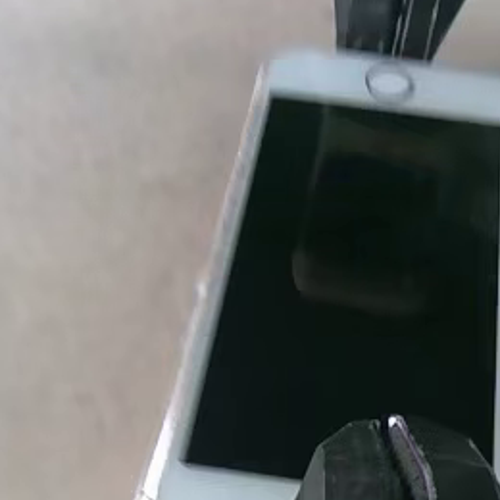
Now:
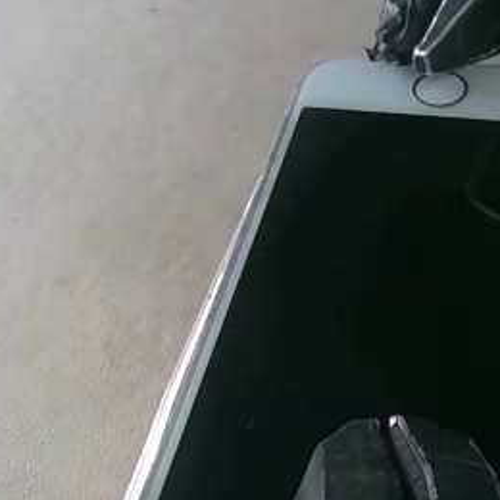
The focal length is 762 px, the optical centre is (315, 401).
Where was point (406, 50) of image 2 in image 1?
moved
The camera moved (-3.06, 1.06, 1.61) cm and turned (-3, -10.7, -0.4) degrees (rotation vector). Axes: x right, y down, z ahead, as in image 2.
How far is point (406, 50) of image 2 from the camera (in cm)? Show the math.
Match in image 1: it moved, so can't triangulate
Depth: about 14.2 cm
